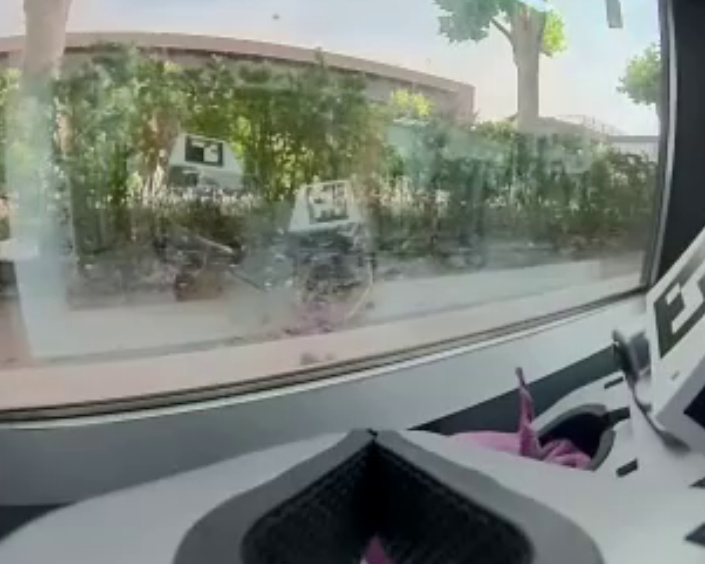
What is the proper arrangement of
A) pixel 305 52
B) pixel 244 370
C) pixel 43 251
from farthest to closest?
pixel 244 370 > pixel 305 52 > pixel 43 251

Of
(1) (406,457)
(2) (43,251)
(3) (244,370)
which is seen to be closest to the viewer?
(1) (406,457)

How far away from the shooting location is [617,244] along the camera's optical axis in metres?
0.452

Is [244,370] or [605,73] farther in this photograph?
[605,73]

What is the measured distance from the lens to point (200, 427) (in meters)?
0.207

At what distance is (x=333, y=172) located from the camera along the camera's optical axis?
0.819 ft

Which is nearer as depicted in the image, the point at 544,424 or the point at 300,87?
the point at 544,424

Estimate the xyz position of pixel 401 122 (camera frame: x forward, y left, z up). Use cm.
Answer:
(26.0, -3.8, 12.6)

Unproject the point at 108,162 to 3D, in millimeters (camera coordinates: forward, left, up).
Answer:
(187, 150, 71)

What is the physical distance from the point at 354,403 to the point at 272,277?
10.6 centimetres

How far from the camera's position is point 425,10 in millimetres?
240

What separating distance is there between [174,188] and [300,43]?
13.0cm

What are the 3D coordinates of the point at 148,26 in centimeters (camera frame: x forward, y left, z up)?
(17.2, 12.8, 15.6)

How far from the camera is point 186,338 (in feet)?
0.768

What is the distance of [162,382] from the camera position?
23.2 centimetres

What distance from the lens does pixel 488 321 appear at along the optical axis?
0.356 meters

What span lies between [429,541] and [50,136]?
268mm

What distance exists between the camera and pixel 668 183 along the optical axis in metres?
0.461

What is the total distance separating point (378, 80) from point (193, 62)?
0.132m

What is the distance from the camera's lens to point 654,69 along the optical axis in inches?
16.15

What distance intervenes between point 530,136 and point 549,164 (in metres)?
0.046

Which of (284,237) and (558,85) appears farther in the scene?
(558,85)

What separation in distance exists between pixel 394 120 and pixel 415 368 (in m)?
0.200
